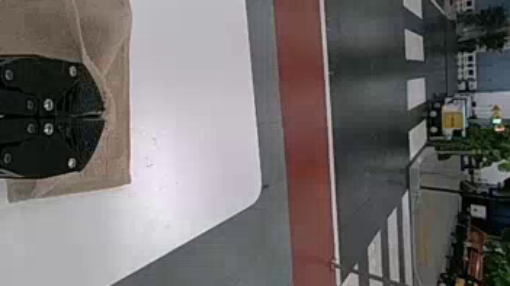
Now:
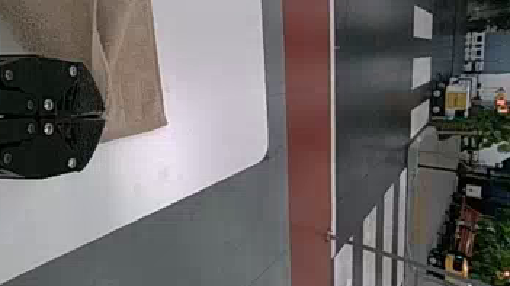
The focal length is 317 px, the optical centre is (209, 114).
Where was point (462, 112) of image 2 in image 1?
[460, 132]
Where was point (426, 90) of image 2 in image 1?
[422, 111]
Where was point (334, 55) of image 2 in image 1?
[329, 80]
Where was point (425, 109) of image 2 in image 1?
[422, 130]
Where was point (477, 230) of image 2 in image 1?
[485, 251]
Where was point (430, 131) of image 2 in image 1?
[430, 151]
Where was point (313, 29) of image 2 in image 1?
[306, 56]
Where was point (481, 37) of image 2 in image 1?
[472, 56]
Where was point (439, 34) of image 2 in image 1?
[431, 55]
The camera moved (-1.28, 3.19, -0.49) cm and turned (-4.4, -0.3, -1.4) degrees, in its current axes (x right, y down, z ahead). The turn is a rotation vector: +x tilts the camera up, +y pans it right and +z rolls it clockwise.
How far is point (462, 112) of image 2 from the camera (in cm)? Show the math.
Match in image 1: (460, 132)
Lens distortion: small
Corrected for the turn = (460, 132) rotated by (4.4, 0.3, 1.4) degrees = (462, 114)
Disparity in y = 114 - 112 = 2 px, too small to triangulate
Depth by eye: about 711.1 cm
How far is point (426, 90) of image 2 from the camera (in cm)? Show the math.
Match in image 1: (422, 111)
Lens distortion: small
Corrected for the turn = (422, 111) rotated by (4.4, 0.3, 1.4) degrees = (425, 92)
Disparity in y = 92 - 90 = 2 px, too small to triangulate
Depth by eye: about 687.2 cm
